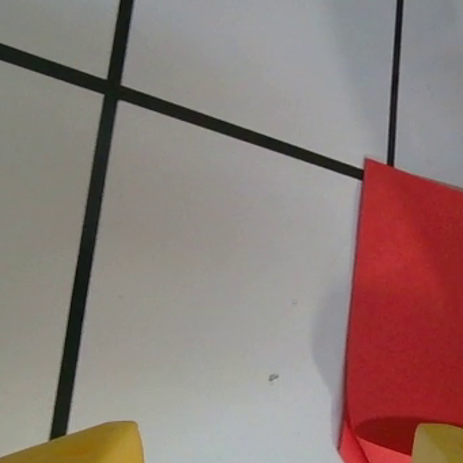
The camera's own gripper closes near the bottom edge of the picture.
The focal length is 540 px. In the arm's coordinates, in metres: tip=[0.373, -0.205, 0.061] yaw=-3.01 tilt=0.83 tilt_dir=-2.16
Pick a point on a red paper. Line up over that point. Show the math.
Red paper: pixel (447, 258)
Where the gripper would land: (154, 410)
Gap right in the picture: about 0.114 m
Gap up in the picture: about 0.046 m
Picture right, in the arm's axes = (cos(yaw), sin(yaw)) = (cos(-3.01), sin(-3.01)) = (-0.991, -0.131)
Picture up, in the arm's axes = (-sin(yaw), cos(yaw)) = (0.131, -0.991)
Move = gap right * picture right + gap up * picture up = 0.114 * (-0.991, -0.131) + 0.046 * (0.131, -0.991) = (-0.107, -0.061) m
New position = tip + move = (0.373, -0.205) + (-0.107, -0.061) = (0.266, -0.266) m
Distance to move = sqrt((-0.107)^2 + (-0.061)^2) = 0.123 m
Lined up already (within 0.02 m)? 0.123 >= 0.02, so no
